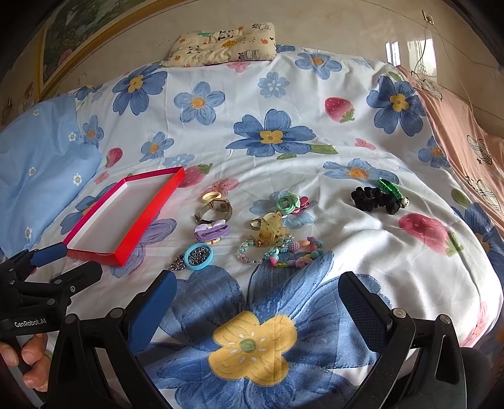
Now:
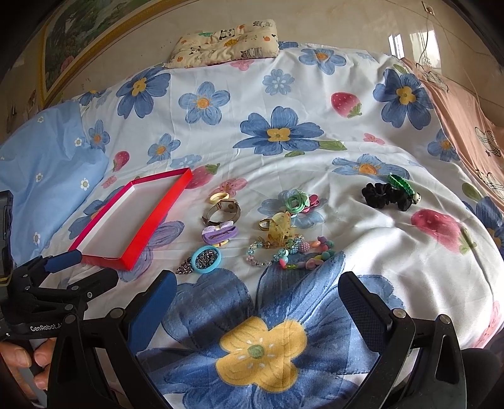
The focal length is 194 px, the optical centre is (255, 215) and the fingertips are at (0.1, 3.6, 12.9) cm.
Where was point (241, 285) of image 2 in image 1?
[233, 281]
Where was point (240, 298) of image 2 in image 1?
[232, 293]
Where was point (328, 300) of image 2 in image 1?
[317, 297]
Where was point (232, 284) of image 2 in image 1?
[224, 281]
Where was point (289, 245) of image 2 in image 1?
[279, 244]
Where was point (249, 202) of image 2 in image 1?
[240, 202]
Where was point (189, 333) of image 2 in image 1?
[182, 328]
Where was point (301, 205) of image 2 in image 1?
[292, 206]
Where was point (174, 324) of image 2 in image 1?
[167, 319]
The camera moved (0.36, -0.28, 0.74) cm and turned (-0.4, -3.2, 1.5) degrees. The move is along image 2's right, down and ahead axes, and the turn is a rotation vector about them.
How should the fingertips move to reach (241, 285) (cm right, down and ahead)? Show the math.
Match in image 1: (233, 281)
Lens distortion: small
Corrected for the turn = (233, 281) rotated by (0.4, 3.2, -1.5) degrees = (246, 280)
Shift in x = 246 - 241 = 5 px, too small to triangulate
Depth ≈ 18.5 cm
Right of the camera ≈ -1.4 cm
Down from the camera ≈ 7.0 cm
Offset = (right, down, depth) - fingertips = (-1.4, 7.0, 18.5) - (0.1, 3.6, 12.9) = (-1.5, 3.4, 5.6) cm
Between the fingers? no
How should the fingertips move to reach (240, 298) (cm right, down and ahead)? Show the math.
Match in image 1: (232, 293)
Lens distortion: small
Corrected for the turn = (232, 293) rotated by (0.4, 3.2, -1.5) degrees = (245, 291)
Shift in y = 291 - 298 = -7 px, too small to triangulate
Depth ≈ 17.3 cm
Right of the camera ≈ -1.5 cm
Down from the camera ≈ 7.9 cm
Offset = (right, down, depth) - fingertips = (-1.5, 7.9, 17.3) - (0.1, 3.6, 12.9) = (-1.6, 4.3, 4.4) cm
Between the fingers? no
